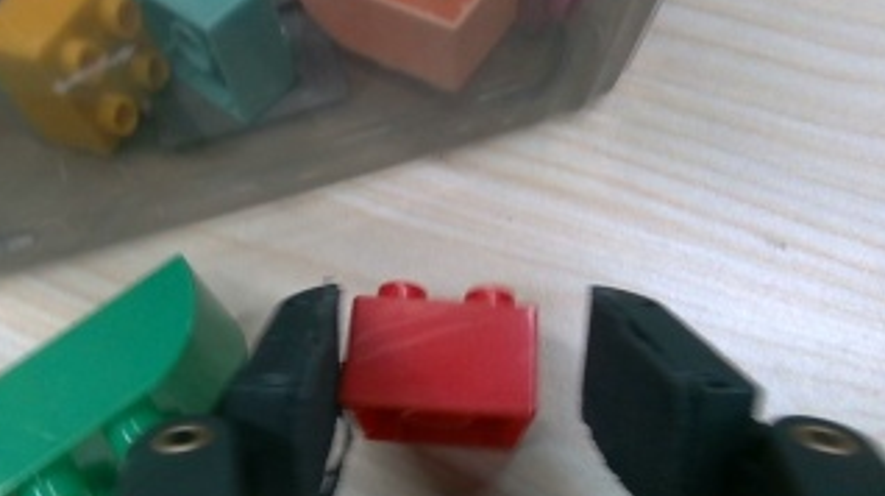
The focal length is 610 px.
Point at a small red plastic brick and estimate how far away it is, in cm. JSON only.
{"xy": [443, 369], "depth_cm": 8.8}
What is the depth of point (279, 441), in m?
0.070
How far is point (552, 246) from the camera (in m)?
0.142
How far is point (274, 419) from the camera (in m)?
0.070
